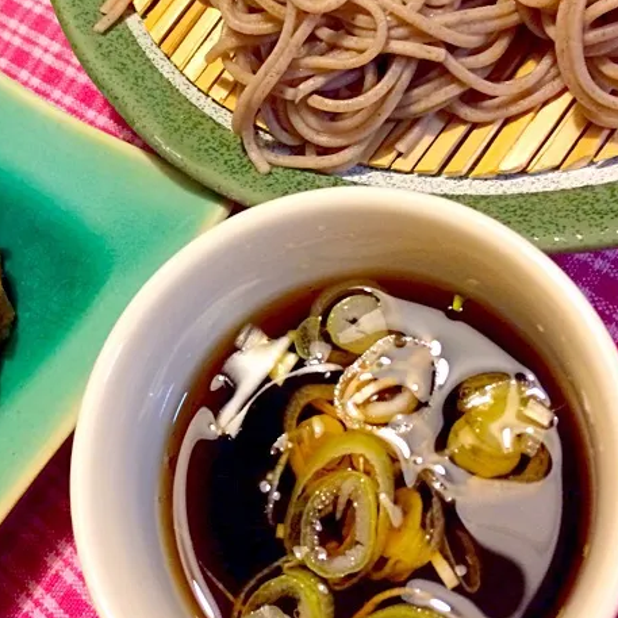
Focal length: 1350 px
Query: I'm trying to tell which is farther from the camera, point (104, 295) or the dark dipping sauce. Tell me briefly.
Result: point (104, 295)
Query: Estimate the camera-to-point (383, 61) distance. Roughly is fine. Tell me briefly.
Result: That's 28 cm.
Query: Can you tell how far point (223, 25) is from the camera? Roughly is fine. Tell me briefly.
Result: It's 28 cm away.
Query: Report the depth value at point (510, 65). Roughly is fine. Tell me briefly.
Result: Point (510, 65) sits about 28 cm away.
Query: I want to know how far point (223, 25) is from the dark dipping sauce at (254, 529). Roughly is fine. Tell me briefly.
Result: Just about 11 cm.
